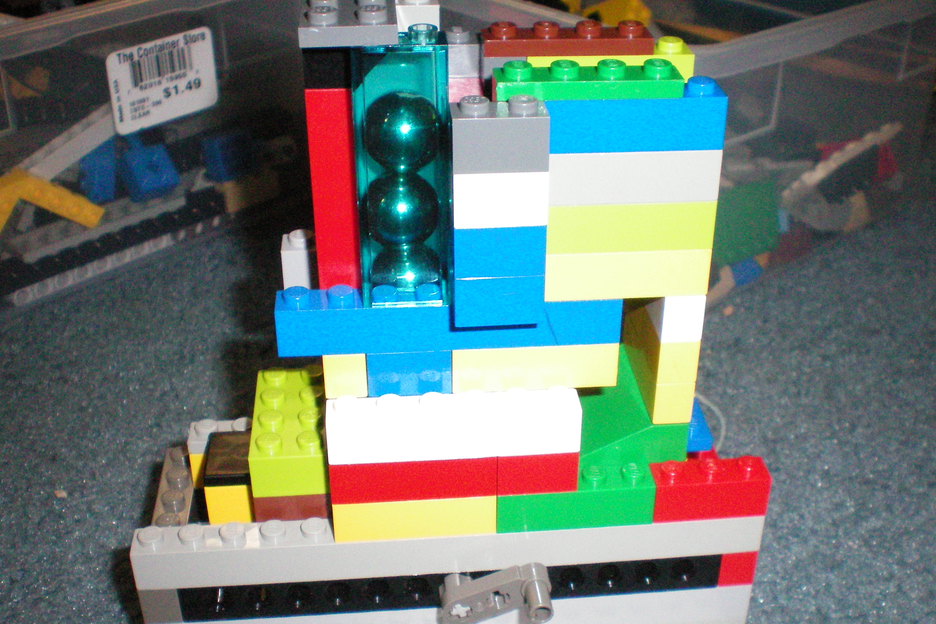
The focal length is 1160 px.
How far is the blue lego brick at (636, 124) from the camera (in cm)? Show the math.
Opposite edges: (549, 132), (726, 119)
Physical span: about 3.1 cm
Span in pixels = sqrt((726 - 549)^2 + (132 - 119)^2) = 177 px
Depth = focal length * physical span / span in pixels = 1160 * 3.1 / 177 = 20.3 cm
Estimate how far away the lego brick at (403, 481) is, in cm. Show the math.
Opposite edges: (330, 485), (497, 476)
Physical span: about 3.3 cm
Span in pixels = sqrt((497 - 330)^2 + (485 - 476)^2) = 167 px
Depth = focal length * physical span / span in pixels = 1160 * 3.3 / 167 = 22.9 cm
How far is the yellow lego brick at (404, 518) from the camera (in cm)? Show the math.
Opposite edges: (333, 523), (496, 514)
Physical span: about 3.3 cm
Span in pixels = sqrt((496 - 333)^2 + (523 - 514)^2) = 163 px
Depth = focal length * physical span / span in pixels = 1160 * 3.3 / 163 = 23.5 cm
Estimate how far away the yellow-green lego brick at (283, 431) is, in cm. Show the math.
Opposite edges: (283, 368), (289, 496)
Physical span: about 2.7 cm
Span in pixels = sqrt((289 - 283)^2 + (496 - 368)^2) = 128 px
Depth = focal length * physical span / span in pixels = 1160 * 2.7 / 128 = 24.5 cm
